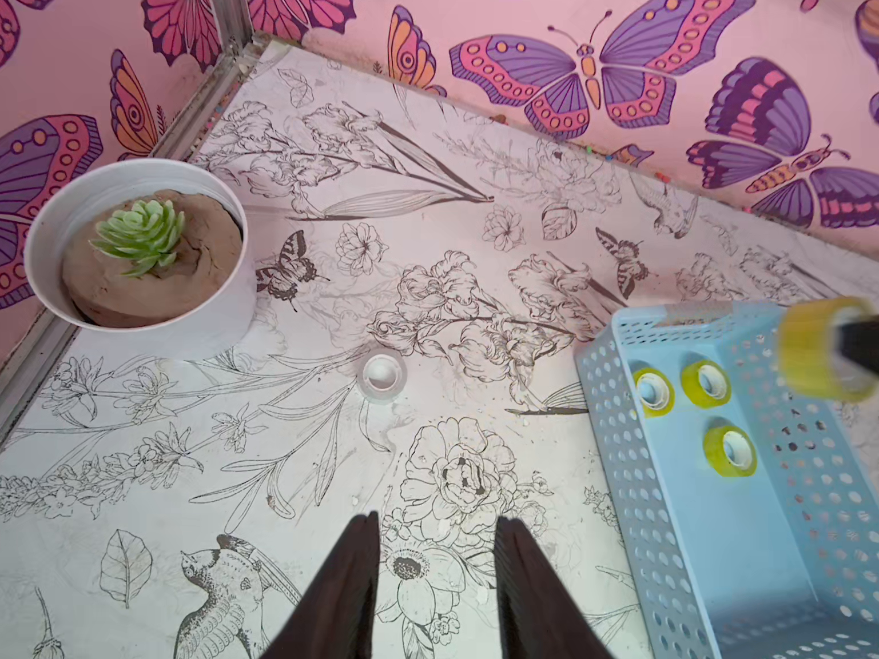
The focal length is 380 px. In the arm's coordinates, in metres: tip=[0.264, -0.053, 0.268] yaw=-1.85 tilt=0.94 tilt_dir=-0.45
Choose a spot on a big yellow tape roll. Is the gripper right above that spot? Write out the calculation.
Big yellow tape roll: pixel (814, 367)
Spot straight below the gripper: (373, 524)
Error right in the picture ≈ 0.179 m
Error up in the picture ≈ 0.060 m
Picture right, in the arm's axes = (cos(yaw), sin(yaw)) = (cos(-1.85), sin(-1.85)) = (-0.276, -0.961)
Picture up, in the arm's axes = (-sin(yaw), cos(yaw)) = (0.961, -0.276)
Move = error right × picture right + error up × picture up = 0.179 × (-0.276, -0.961) + 0.060 × (0.961, -0.276) = (0.008, -0.189) m
Target = tip + move = (0.264, -0.053) + (0.008, -0.189) = (0.272, -0.242) m
Length of the move = √(0.008² + (-0.189)²) = 0.189 m
Lined up (within 0.02 m)? 0.189 ≥ 0.02, so no
